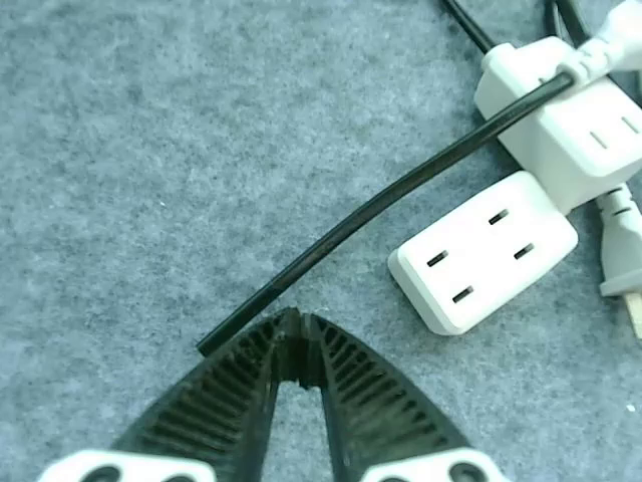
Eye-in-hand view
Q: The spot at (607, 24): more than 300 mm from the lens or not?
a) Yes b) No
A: b
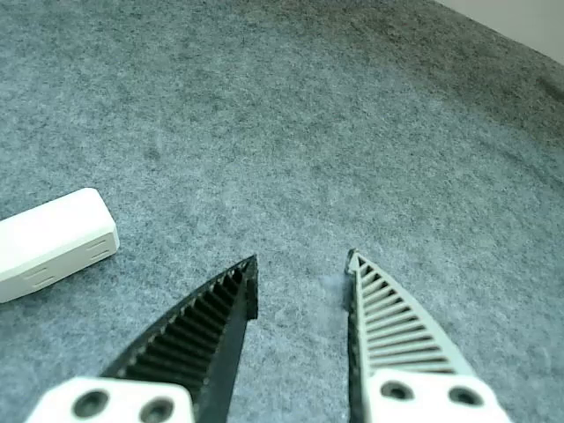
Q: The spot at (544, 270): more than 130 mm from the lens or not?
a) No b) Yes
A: b
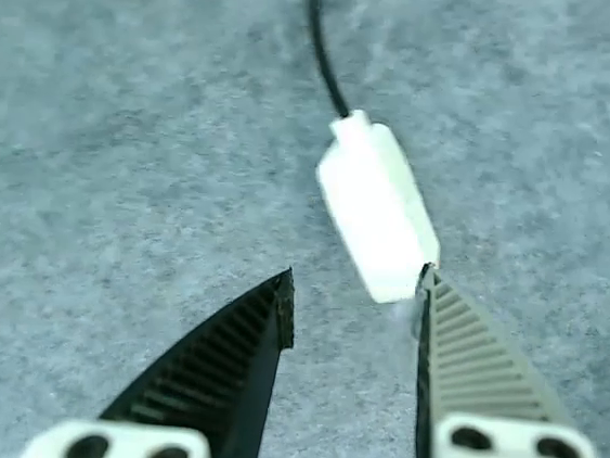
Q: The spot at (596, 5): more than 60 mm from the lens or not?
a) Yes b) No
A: a
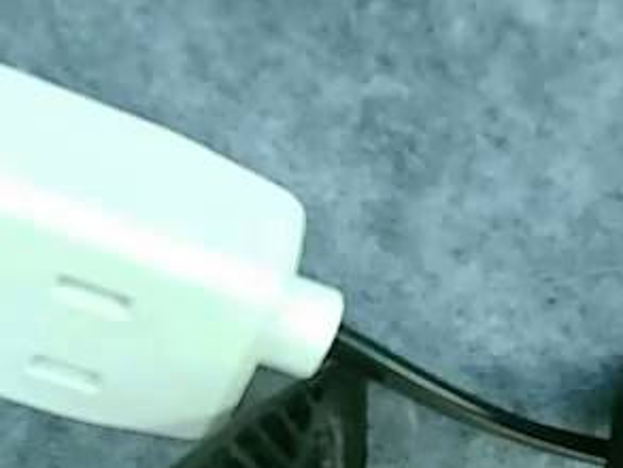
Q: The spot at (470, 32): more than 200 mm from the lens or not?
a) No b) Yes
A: a
